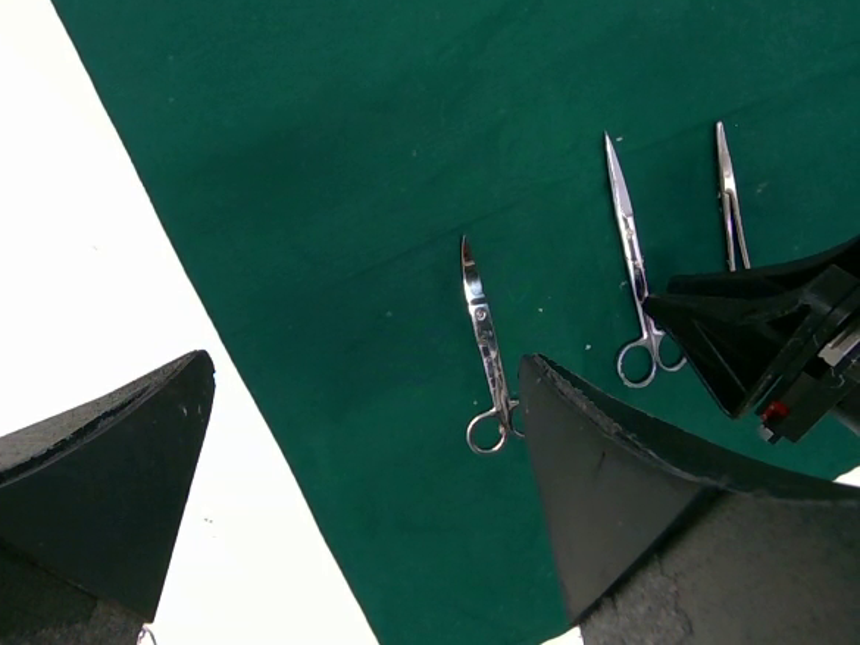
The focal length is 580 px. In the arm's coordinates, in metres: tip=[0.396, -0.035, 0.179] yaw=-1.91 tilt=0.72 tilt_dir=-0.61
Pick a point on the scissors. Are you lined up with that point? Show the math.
Scissors: pixel (479, 310)
Spot straight below the gripper: (311, 274)
Gap right in the picture ≈ 0.093 m
Gap up in the picture ≈ -0.023 m
Picture right, in the arm's axes = (cos(yaw), sin(yaw)) = (cos(-1.91), sin(-1.91)) = (-0.333, -0.943)
Picture up, in the arm's axes = (-sin(yaw), cos(yaw)) = (0.943, -0.333)
Move = gap right × picture right + gap up × picture up = 0.093 × (-0.333, -0.943) + (-0.023) × (0.943, -0.333) = (-0.053, -0.080) m
Target = tip + move = (0.396, -0.035) + (-0.053, -0.080) = (0.343, -0.115) m
Length of the move = √((-0.053)² + (-0.080)²) = 0.096 m
Lined up (within 0.02 m)? 0.096 ≥ 0.02, so no
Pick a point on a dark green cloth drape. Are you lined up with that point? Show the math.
Dark green cloth drape: pixel (332, 107)
Spot straight below the gripper: (311, 274)
Gap right in the picture ≈ 0.012 m
Gap up in the picture ≈ 0.083 m
Picture right, in the arm's axes = (cos(yaw), sin(yaw)) = (cos(-1.91), sin(-1.91)) = (-0.333, -0.943)
Picture up, in the arm's axes = (-sin(yaw), cos(yaw)) = (0.943, -0.333)
Move = gap right × picture right + gap up × picture up = 0.012 × (-0.333, -0.943) + 0.083 × (0.943, -0.333) = (0.074, -0.039) m
Target = tip + move = (0.396, -0.035) + (0.074, -0.039) = (0.470, -0.074) m
Length of the move = √(0.074² + (-0.039)²) = 0.084 m
Lined up (within 0.02 m)? 0.084 ≥ 0.02, so no
